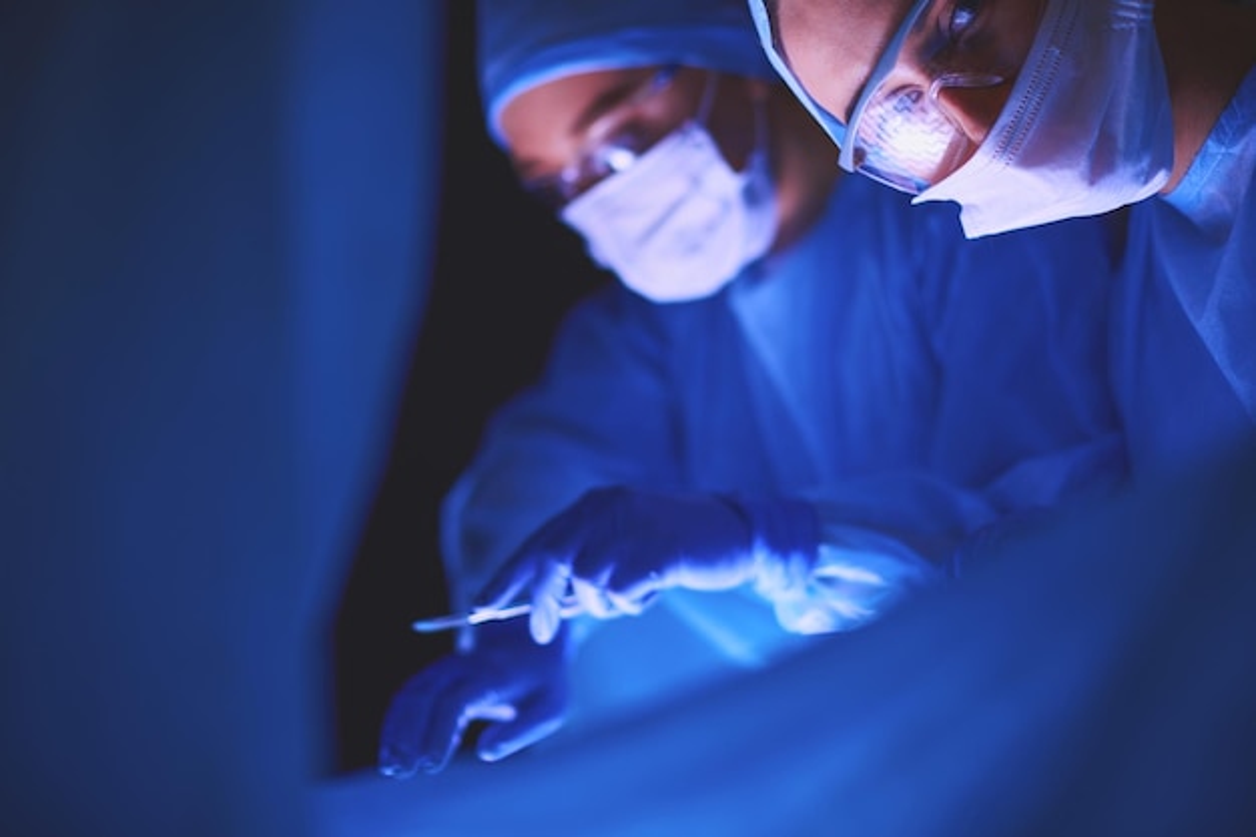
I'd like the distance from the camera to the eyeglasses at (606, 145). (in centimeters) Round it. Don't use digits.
one hundred eleven centimetres
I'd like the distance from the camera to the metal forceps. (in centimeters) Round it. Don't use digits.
ninety-three centimetres
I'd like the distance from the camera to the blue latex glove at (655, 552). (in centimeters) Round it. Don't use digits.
ninety-eight centimetres
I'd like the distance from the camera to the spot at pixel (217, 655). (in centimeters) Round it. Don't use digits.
eighty-two centimetres
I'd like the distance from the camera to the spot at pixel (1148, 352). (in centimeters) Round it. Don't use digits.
ninety-one centimetres
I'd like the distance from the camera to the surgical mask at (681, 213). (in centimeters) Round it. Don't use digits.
one hundred twelve centimetres
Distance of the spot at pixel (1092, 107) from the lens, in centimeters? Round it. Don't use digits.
eighty-one centimetres
